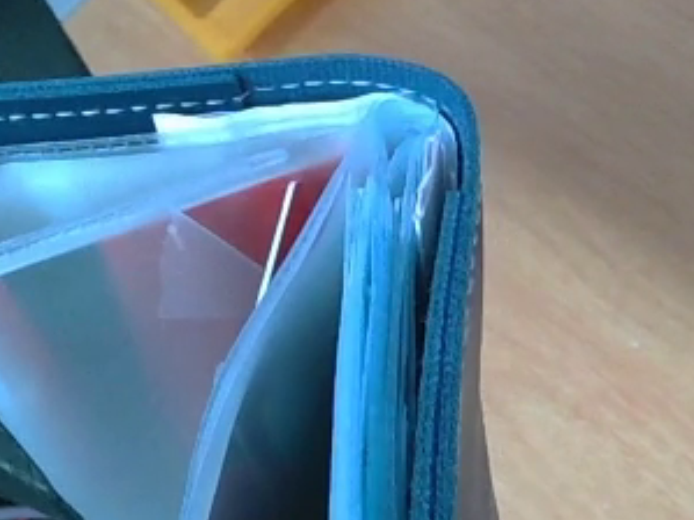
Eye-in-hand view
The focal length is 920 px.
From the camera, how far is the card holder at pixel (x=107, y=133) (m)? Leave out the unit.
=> 0.108
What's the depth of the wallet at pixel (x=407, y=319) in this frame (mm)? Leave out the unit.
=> 83
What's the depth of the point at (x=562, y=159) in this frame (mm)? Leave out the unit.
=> 473
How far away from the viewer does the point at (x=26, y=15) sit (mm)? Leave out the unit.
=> 160
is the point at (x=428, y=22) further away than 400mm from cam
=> Yes
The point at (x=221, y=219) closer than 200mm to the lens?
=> Yes
